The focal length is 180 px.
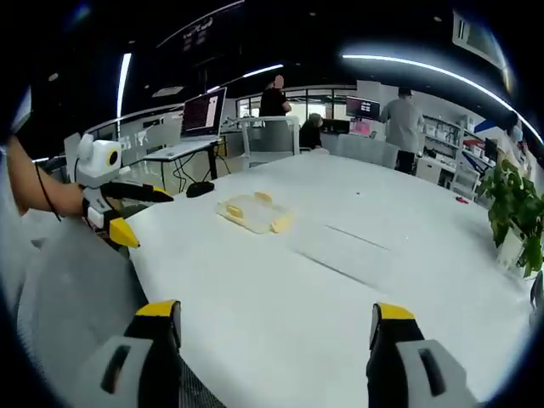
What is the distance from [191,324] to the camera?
0.184 m

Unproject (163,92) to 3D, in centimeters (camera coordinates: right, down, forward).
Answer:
(-315.0, -358.2, 351.2)

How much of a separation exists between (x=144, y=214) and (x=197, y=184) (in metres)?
0.208

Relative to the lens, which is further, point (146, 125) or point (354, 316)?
point (146, 125)

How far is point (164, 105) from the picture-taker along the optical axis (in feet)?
12.786

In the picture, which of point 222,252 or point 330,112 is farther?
point 330,112

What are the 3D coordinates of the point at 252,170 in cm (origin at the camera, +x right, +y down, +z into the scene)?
(-8.6, -19.7, 75.3)

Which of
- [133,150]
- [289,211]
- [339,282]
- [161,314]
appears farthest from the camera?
[133,150]

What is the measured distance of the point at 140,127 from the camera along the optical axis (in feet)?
12.189

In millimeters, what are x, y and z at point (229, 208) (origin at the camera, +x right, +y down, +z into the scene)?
(-97, -17, 397)

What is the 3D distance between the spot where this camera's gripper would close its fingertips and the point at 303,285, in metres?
0.125

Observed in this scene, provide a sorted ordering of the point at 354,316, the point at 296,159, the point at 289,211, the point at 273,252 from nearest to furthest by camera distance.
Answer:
the point at 354,316 → the point at 273,252 → the point at 289,211 → the point at 296,159

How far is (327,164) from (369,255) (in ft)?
2.061

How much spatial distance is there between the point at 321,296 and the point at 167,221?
40.6 cm

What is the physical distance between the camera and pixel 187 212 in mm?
448

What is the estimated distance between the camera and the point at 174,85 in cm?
344.1

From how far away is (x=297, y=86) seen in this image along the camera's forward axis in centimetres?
391.6

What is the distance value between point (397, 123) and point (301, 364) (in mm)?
2322

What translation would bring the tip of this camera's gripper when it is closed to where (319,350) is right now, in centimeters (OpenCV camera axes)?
(4.0, 9.4, 2.5)

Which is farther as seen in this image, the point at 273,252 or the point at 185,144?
the point at 185,144

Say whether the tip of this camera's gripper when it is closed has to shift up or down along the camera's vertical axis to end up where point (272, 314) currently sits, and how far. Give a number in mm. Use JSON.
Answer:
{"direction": "down", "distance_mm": 69}

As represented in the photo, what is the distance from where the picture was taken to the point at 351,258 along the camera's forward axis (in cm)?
27.6

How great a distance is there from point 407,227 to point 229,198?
48.4cm

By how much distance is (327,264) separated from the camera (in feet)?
0.889

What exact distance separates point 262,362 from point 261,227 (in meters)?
0.261

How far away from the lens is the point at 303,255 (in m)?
0.295

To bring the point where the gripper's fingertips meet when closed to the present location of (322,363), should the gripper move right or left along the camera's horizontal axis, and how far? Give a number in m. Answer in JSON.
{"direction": "right", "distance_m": 0.042}
